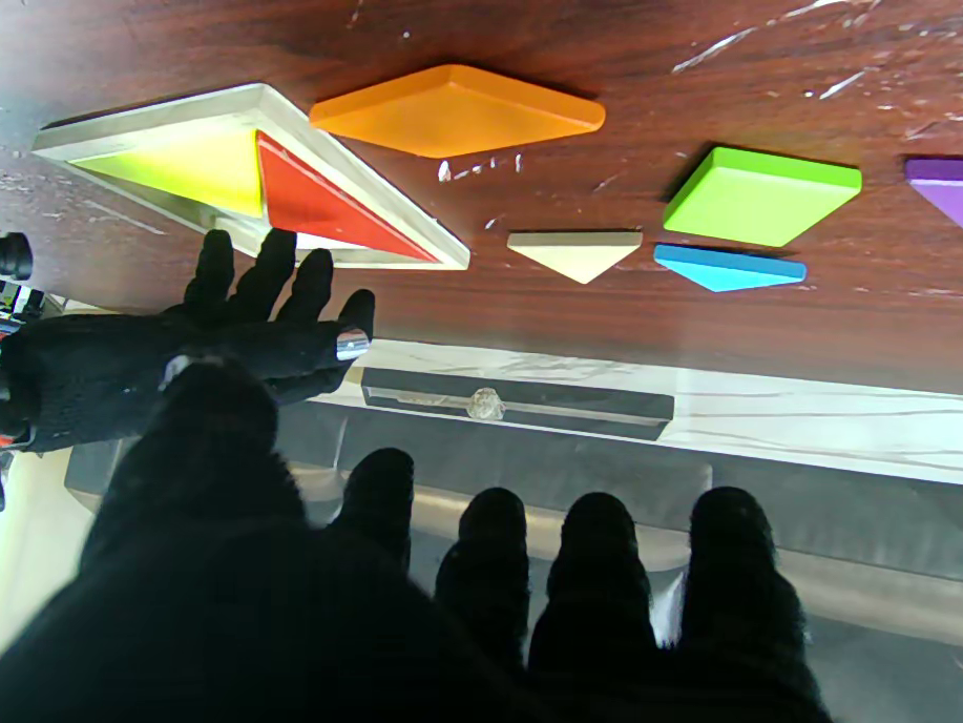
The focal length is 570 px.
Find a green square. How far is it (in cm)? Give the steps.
Location: (759, 193)
Edge pixels: (681, 185), (835, 210)
Size in pixels = sqrt((835 - 681)^2 + (210 - 185)^2) = 156 px
Real size ≈ 5.2 cm
Depth = focal length * real size / size in pixels = 570 * 5.2 / 156 = 19.0 cm
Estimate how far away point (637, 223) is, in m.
0.250
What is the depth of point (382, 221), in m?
0.264
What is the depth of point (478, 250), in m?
0.322
